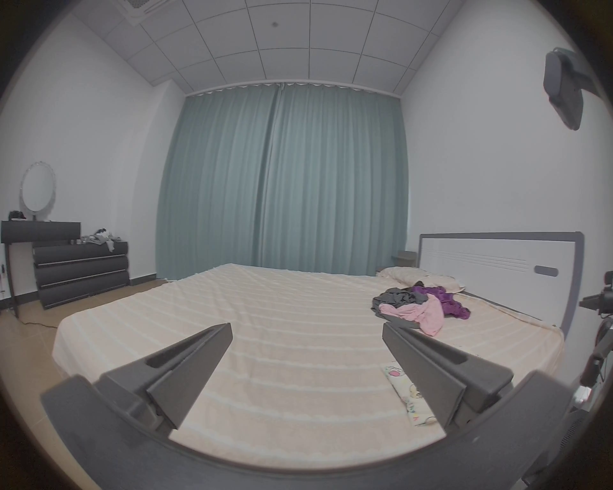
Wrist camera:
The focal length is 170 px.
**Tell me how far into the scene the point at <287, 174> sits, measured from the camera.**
Somewhere near 179.8 cm.

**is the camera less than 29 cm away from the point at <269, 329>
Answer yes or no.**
No.

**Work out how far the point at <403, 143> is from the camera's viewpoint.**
Roughly 178.0 cm from the viewpoint.

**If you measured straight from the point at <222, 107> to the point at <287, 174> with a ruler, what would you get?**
Best guess: 149.0 cm.

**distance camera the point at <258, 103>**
The depth is 175.4 cm.

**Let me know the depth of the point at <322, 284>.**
115.2 cm.

